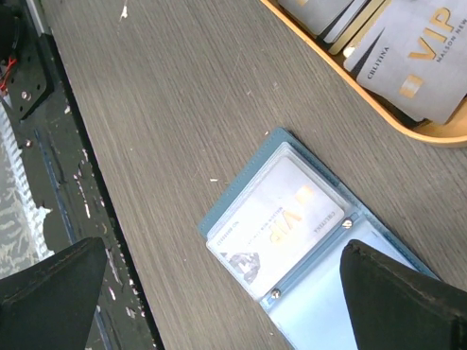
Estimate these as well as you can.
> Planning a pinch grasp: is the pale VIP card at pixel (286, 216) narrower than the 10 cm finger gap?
yes
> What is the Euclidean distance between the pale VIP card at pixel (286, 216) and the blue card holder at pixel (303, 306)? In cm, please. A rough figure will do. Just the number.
6
